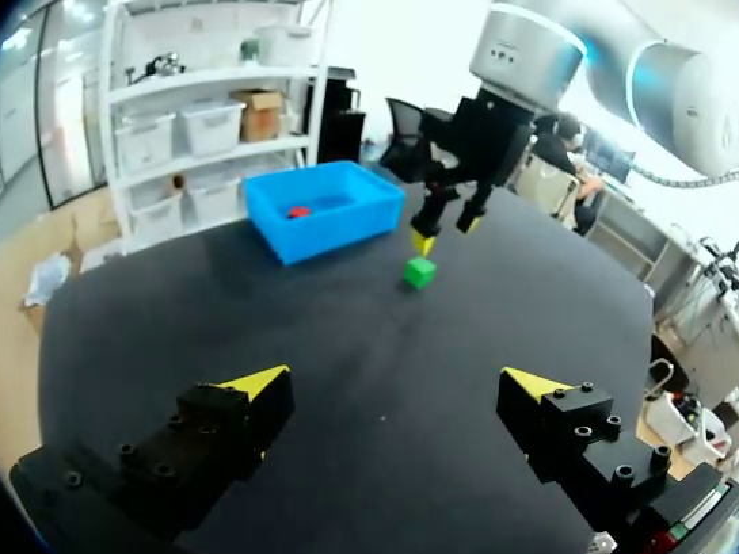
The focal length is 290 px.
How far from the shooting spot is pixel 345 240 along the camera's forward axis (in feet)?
1.455

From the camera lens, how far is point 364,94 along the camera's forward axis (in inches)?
75.16

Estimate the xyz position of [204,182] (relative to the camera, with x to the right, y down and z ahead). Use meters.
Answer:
(-0.906, -0.497, 1.302)

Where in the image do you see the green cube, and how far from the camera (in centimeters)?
[419, 274], 38.6 centimeters

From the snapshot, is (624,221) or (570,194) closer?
(570,194)

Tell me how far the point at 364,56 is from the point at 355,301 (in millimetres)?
2133

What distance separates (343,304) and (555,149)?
194.8 centimetres

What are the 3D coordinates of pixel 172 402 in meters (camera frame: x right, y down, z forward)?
(-0.196, 0.124, 0.212)

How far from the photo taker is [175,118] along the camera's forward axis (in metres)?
1.025

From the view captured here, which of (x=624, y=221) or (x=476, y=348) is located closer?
(x=476, y=348)

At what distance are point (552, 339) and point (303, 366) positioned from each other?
1.130 feet

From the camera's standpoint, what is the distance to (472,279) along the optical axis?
43.5 cm

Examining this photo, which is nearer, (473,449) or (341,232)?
(473,449)

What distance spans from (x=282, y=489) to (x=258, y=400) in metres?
0.174

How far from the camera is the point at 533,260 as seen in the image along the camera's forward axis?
20.26 inches

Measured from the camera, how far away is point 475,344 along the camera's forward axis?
333 millimetres

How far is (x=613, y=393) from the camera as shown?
0.278 metres

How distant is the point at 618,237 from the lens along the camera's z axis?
72.20 inches
